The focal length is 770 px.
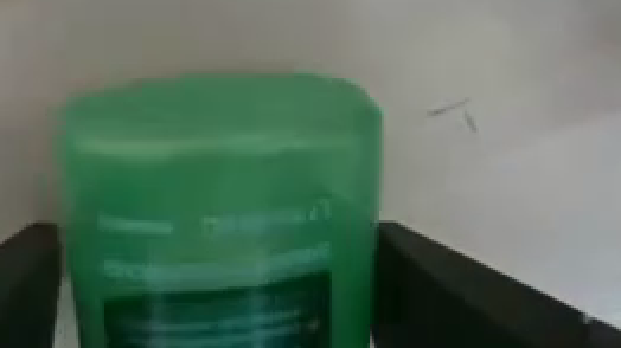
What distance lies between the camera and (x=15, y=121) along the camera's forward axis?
0.09m

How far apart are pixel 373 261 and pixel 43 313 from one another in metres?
0.04

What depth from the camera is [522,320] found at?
0.266 feet

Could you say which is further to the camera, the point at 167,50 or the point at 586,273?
the point at 586,273

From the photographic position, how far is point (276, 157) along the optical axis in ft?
0.27

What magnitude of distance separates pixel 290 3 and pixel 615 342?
0.166 ft

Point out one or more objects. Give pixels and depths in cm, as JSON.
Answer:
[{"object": "green mini bottle", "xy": [219, 320], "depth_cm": 8.5}]

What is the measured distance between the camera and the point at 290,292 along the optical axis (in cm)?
8.7

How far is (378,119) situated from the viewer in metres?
0.10

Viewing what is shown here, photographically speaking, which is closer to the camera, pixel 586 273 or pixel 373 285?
pixel 373 285

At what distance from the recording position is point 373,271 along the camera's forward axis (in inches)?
4.03

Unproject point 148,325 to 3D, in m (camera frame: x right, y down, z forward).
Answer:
(-0.018, 0.017, 0.084)

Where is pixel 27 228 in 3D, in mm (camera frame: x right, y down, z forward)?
(-37, 7, 97)

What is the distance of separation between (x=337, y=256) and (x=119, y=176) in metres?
0.03

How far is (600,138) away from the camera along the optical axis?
0.395 ft

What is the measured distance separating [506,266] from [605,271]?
1.7 cm

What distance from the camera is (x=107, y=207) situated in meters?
0.08

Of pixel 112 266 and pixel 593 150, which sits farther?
pixel 593 150
